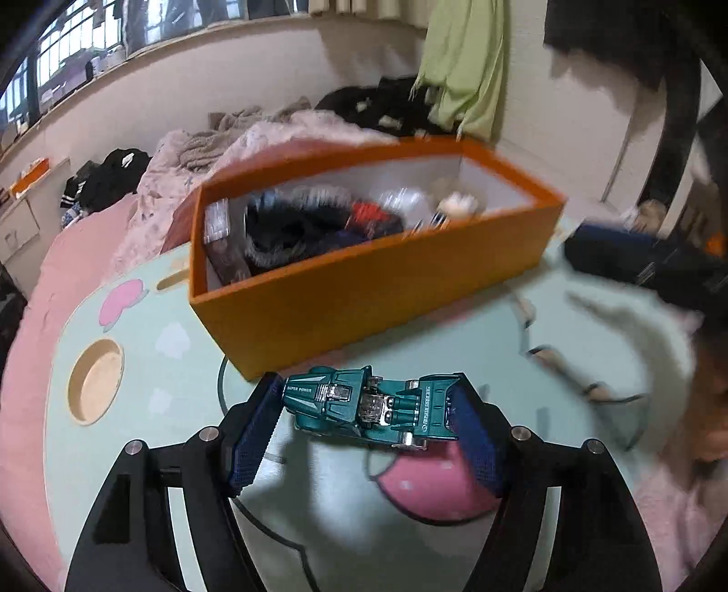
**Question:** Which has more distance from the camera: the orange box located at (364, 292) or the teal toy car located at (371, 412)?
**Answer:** The orange box.

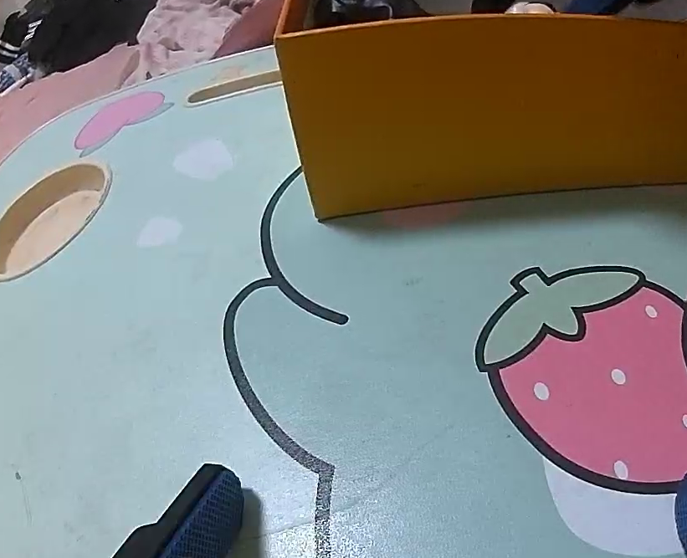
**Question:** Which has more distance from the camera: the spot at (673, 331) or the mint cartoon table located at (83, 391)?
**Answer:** The mint cartoon table located at (83, 391).

